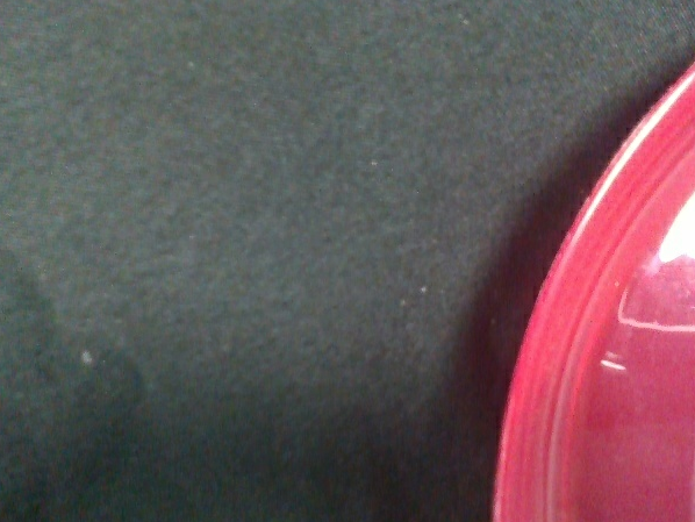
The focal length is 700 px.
measured depth of pixel 353,33 - 120mm
pixel 213,70 camera range - 120mm
pixel 230,228 z-depth - 119mm
distance from pixel 230,228 to pixel 353,33 - 39mm
real distance pixel 412,91 to pixel 213,70 - 34mm
pixel 153,180 camera distance - 119mm
